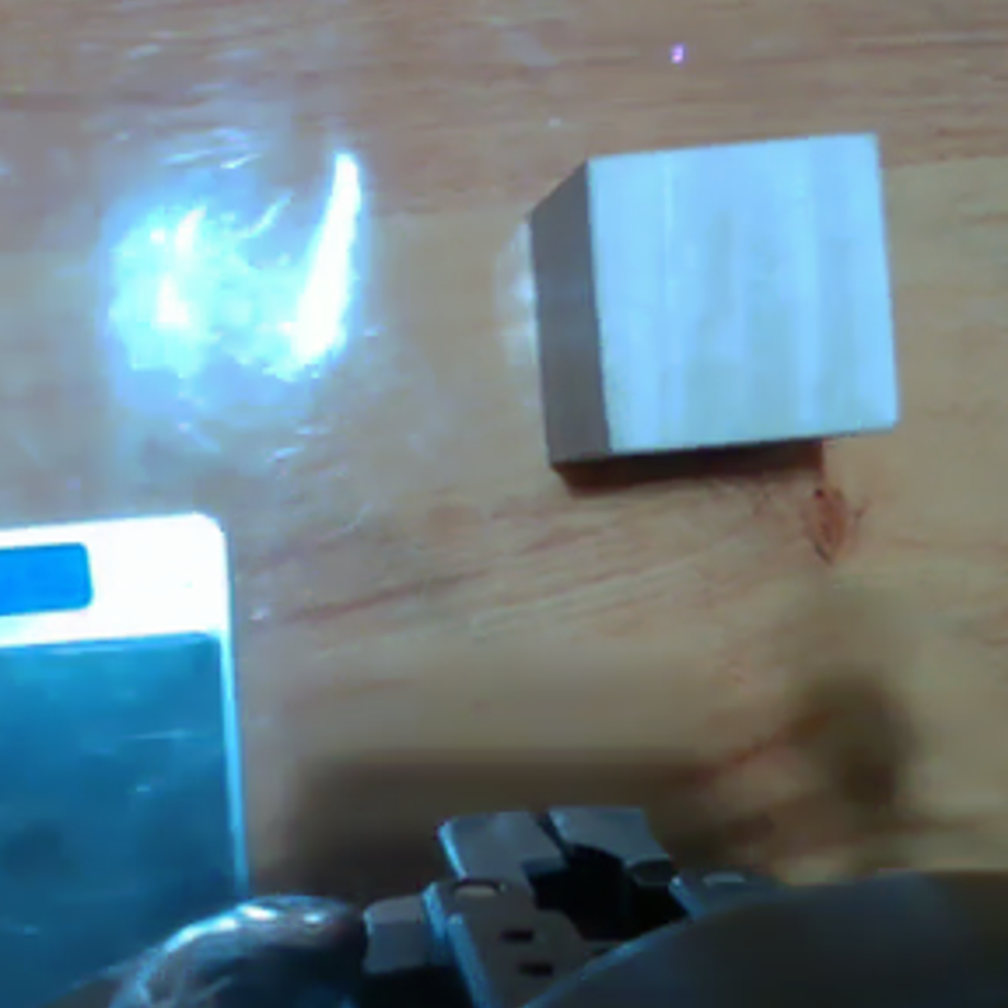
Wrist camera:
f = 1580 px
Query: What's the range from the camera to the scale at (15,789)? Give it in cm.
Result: The scale at (15,789) sits about 35.2 centimeters away.
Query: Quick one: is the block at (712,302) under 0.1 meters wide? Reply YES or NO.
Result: YES
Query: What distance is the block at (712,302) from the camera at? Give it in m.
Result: Depth: 0.306 meters.
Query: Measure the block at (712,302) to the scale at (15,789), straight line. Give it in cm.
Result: It comes to 18.1 centimeters.
